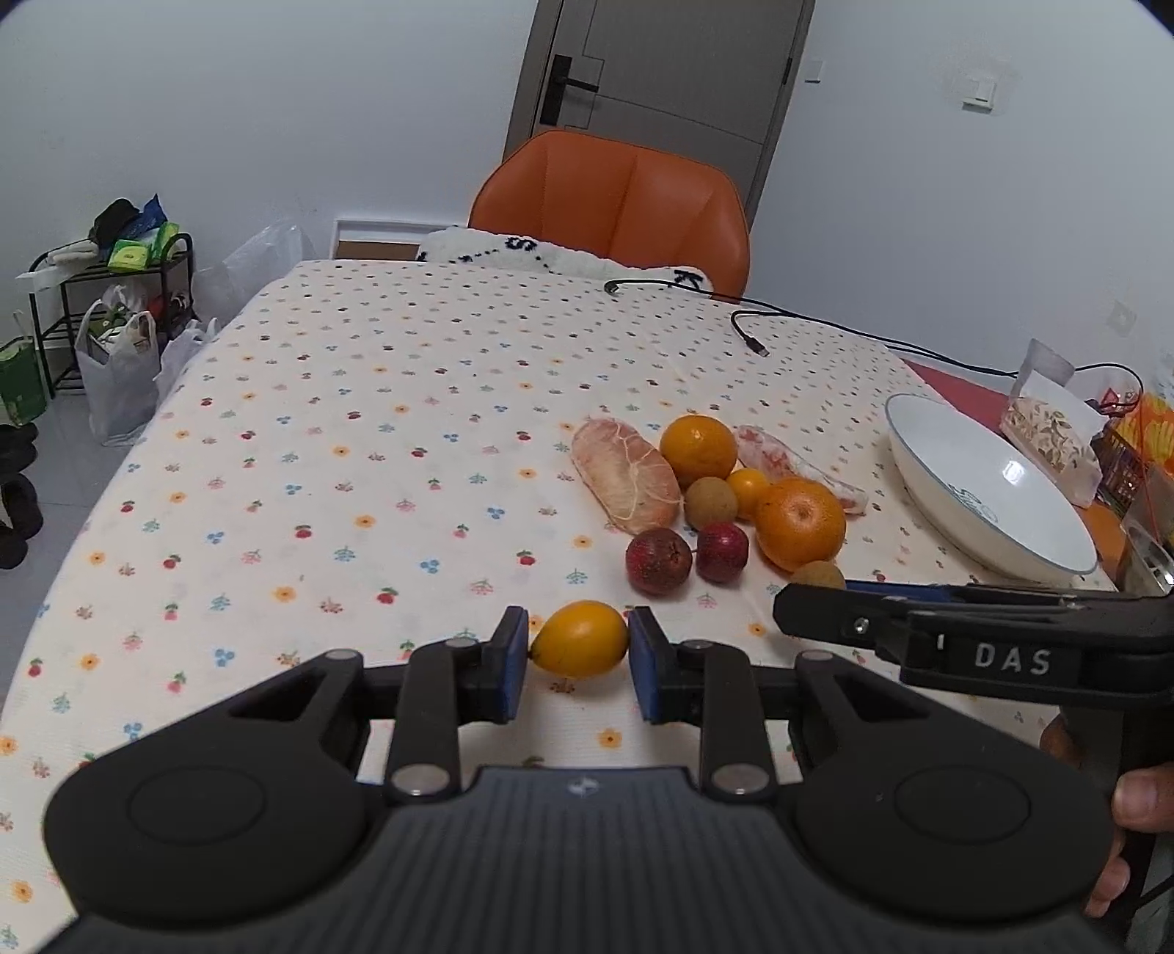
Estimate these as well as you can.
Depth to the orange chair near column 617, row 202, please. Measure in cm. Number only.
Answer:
86.4
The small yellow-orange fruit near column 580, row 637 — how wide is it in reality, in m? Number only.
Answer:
0.024
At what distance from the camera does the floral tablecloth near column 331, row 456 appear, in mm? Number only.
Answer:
231
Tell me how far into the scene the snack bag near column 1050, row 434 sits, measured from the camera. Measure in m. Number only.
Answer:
0.444
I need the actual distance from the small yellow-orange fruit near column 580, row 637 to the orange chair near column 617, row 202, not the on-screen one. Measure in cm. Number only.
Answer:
90.2
